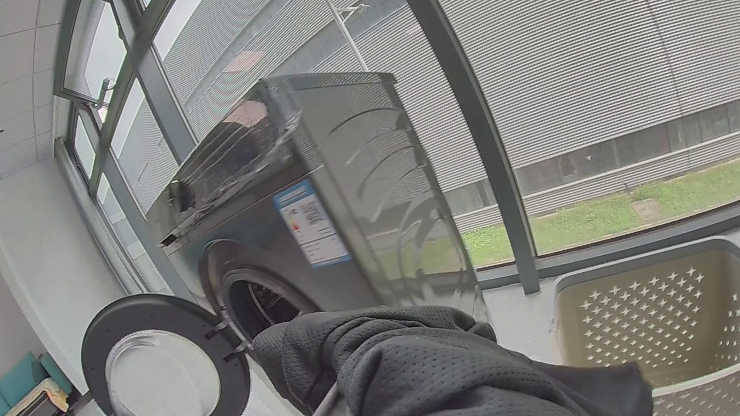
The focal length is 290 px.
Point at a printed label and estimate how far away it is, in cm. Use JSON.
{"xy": [314, 231], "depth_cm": 34.3}
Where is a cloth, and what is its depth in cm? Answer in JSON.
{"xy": [427, 366], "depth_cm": 7.2}
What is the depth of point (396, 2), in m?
0.78
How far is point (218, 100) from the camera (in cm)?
130.4
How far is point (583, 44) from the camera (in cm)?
62.9
